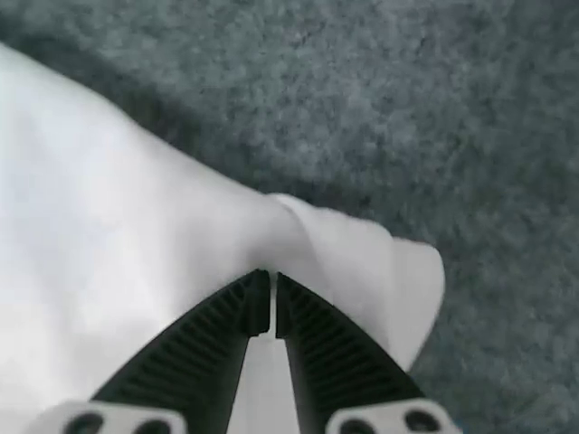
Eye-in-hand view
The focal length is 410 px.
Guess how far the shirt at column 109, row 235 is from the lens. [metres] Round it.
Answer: 0.12 m
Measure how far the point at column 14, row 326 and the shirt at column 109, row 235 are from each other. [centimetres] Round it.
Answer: 4 cm
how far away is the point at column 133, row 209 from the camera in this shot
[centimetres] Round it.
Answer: 12 cm
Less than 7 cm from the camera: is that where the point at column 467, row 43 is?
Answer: no
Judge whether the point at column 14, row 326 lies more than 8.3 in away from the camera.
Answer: no
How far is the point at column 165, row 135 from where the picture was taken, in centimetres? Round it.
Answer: 12 cm
